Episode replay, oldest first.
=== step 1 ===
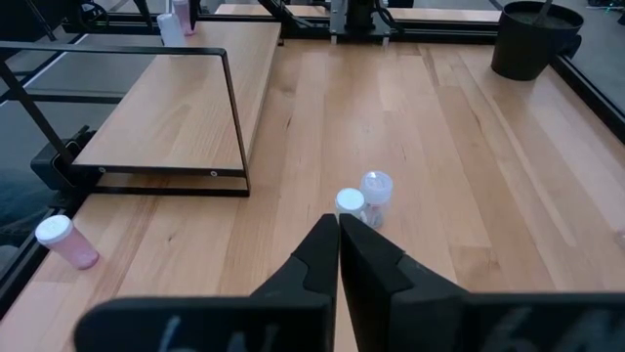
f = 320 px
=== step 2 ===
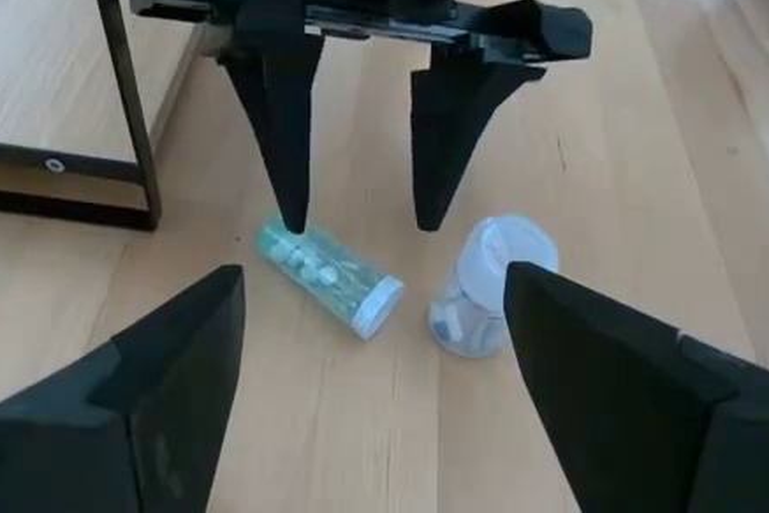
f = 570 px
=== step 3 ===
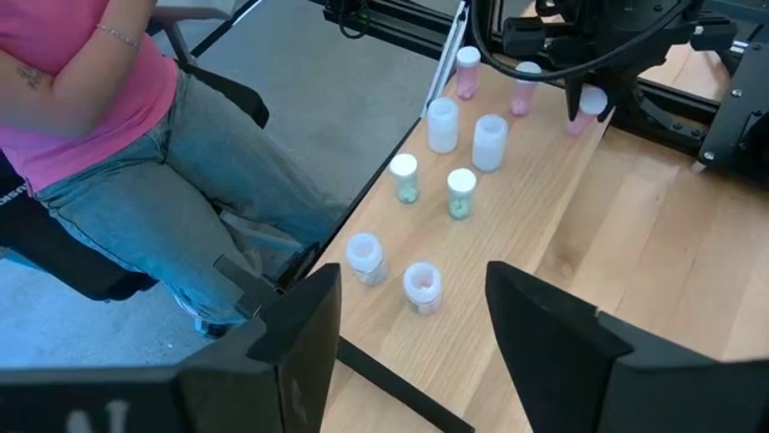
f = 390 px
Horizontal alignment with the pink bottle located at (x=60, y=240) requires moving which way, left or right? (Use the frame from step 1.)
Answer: left
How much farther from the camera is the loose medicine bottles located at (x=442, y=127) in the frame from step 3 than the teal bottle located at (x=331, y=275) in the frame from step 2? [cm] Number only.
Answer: 18.9
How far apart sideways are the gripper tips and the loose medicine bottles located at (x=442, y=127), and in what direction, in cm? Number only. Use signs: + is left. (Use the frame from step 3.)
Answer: -5.1
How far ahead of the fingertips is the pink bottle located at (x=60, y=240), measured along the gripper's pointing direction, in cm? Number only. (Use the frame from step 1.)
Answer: 14.5
